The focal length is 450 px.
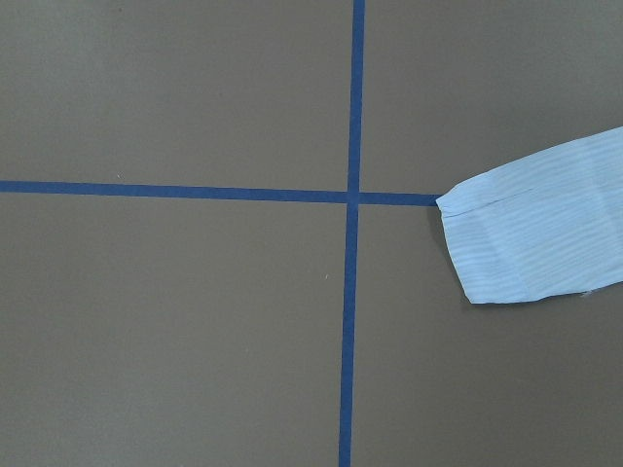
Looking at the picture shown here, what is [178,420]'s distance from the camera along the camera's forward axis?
37.6cm

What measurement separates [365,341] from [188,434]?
0.166 metres

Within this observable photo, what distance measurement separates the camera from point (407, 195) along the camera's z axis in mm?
379

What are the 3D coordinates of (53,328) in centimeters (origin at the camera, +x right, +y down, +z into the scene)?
(-21.9, 7.8, 38.3)

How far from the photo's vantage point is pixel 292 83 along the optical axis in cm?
38.6

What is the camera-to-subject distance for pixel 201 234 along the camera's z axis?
0.382 metres

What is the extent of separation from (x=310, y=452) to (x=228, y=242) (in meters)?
0.186

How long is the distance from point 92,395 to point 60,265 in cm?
11.3

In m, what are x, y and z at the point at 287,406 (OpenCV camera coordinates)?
(-0.020, 0.140, 0.374)

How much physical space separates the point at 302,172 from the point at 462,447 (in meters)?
0.261

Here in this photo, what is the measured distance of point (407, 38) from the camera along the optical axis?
385mm

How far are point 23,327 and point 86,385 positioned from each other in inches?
2.89

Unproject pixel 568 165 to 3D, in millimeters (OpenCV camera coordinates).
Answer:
(213, -58, 374)

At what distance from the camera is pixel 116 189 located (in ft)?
1.266

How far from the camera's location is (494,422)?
1.208ft

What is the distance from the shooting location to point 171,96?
0.388 metres

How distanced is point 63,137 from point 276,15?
8.32 inches

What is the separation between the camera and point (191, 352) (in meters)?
0.378
